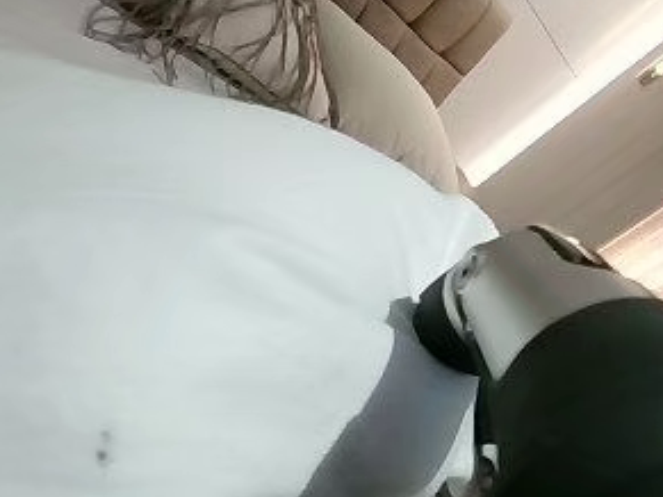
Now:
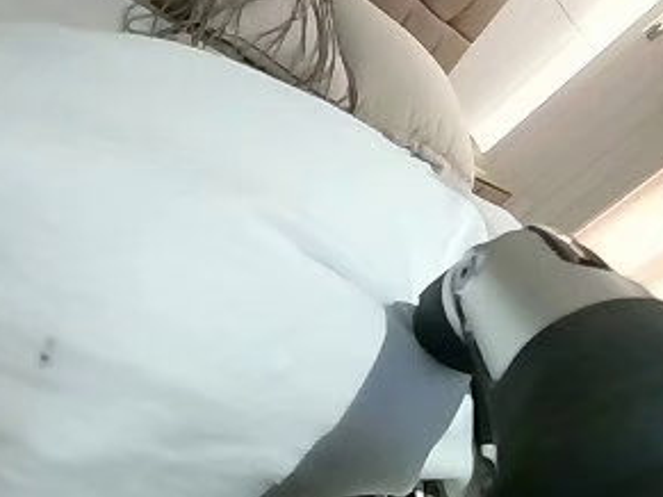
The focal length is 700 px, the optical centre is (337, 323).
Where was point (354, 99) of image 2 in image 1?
[335, 120]
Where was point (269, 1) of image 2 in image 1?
[248, 13]
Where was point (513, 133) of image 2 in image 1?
[504, 170]
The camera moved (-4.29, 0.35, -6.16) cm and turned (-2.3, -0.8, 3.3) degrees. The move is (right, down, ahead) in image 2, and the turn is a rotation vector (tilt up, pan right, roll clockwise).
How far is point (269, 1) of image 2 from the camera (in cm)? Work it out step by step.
Same point in image 1: (248, 13)
Lens distortion: small
With the camera's turn undone = (248, 13) rotated by (2.3, 0.8, -3.3) degrees = (238, -15)
Shift in x = 238 - 269 = -31 px
Pixels from centre = 238 - 337 = -99 px
Depth = (focal length × move right - pixels from centre × move ahead) / shift = (700 × (-4.29) - (-99) × (-6.16)) / (-31) = (-3003 - 609.84) / (-31) = -3612.84 / (-31) = 116.5 cm
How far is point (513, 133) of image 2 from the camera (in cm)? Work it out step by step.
Same point in image 1: (504, 170)
Lens distortion: small
With the camera's turn undone = (504, 170) rotated by (2.3, 0.8, -3.3) degrees = (506, 130)
Shift in x = 506 - 513 = -7 px, too small to triangulate
Depth by eye ≈ 293.8 cm
